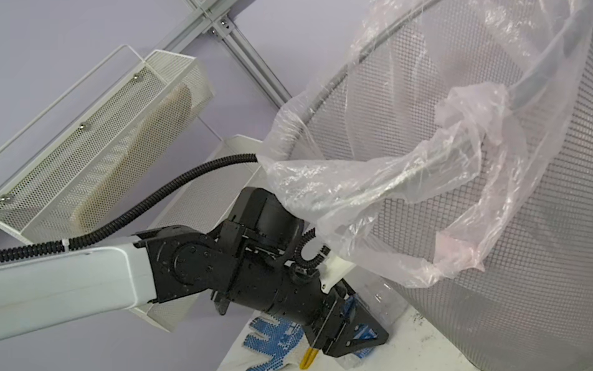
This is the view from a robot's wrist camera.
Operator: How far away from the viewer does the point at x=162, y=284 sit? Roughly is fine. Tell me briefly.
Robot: Roughly 42 cm from the viewpoint.
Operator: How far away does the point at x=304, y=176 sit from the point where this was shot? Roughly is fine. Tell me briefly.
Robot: Close to 29 cm.
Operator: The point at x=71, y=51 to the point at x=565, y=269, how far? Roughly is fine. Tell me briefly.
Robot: 78 cm or so.
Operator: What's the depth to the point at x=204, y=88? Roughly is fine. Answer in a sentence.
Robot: It's roughly 74 cm from the lens.
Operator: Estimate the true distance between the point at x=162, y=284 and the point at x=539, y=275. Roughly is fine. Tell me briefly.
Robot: ~33 cm
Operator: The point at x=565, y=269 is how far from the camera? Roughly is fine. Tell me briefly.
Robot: Looks like 25 cm.
